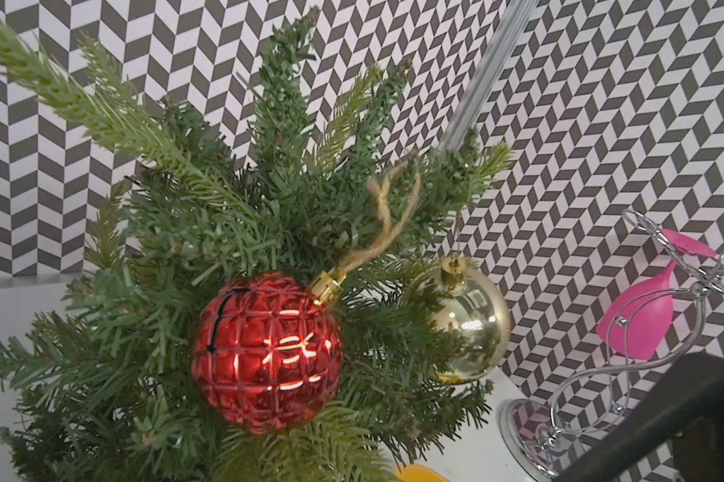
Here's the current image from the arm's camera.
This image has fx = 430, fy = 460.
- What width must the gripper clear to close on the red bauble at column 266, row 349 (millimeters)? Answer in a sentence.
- The span of the red bauble at column 266, row 349 from edge to edge is 52 mm.
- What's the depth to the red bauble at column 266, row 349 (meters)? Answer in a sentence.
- Along the camera's viewing axis, the red bauble at column 266, row 349 is 0.142 m out.
